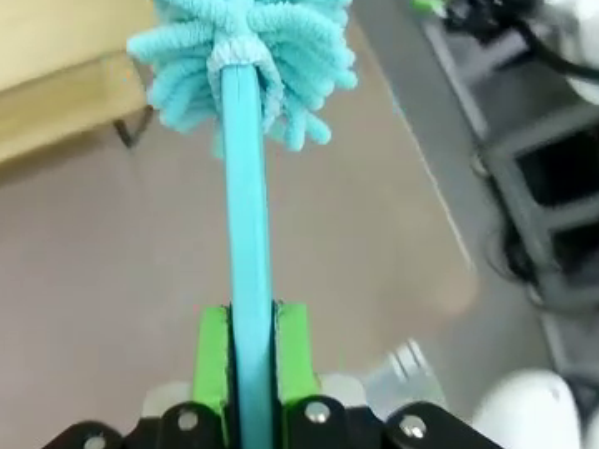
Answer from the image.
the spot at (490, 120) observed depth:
213.5 centimeters
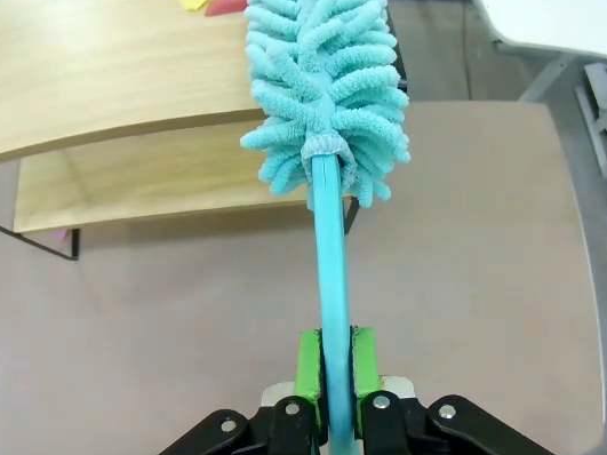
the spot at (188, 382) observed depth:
51.4 centimeters
